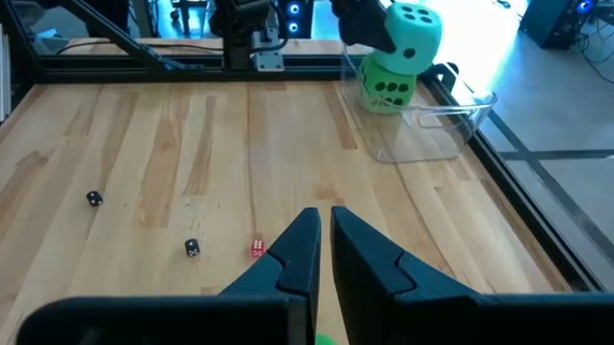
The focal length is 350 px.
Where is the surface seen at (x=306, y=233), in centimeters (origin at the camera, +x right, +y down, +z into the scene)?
(0.0, 1.5, 8.5)

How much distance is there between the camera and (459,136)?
520mm

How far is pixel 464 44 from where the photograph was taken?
2.981 metres

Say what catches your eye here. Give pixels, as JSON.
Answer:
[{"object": "clear plastic tray", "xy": [428, 126]}]

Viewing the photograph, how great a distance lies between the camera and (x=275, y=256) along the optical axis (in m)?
0.072

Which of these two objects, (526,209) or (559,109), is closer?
(526,209)

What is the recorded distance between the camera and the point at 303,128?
0.567 m

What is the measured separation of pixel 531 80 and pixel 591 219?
135.9cm

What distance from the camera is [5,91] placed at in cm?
52.6

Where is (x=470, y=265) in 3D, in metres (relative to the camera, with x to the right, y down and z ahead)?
(0.188, 0.106, 0.406)

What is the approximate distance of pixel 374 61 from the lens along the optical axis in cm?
54.5

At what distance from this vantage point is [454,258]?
41.1cm

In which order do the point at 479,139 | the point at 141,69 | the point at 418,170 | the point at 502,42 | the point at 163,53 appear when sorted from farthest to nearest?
the point at 502,42 > the point at 163,53 > the point at 141,69 > the point at 479,139 > the point at 418,170

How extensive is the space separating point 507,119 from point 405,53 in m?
1.983

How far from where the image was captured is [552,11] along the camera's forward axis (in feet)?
9.880

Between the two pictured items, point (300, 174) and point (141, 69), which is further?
point (141, 69)

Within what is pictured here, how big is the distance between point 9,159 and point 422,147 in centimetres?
58.0

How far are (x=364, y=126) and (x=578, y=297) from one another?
550mm
